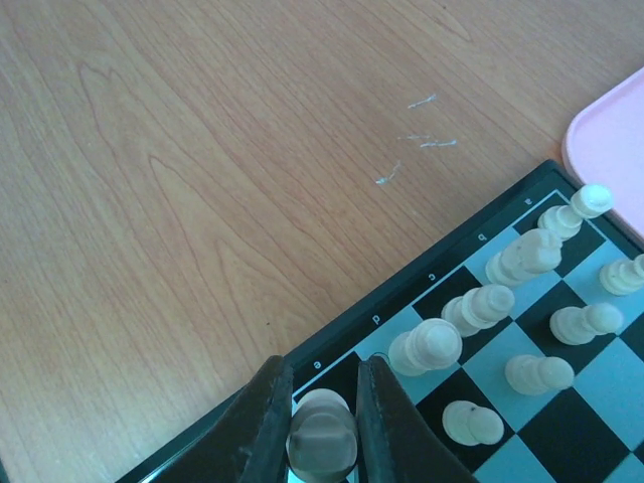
Find out if the spot at <42, 115> is farther than 5 in from the camera Answer: Yes
the depth at the spot at <542, 465>? Round it. Answer: 6 in
distance from camera to the spot at <137, 261>? Round it. Answer: 8 in
Estimate depth: the spot at <270, 381>. Round it. Answer: 3 in
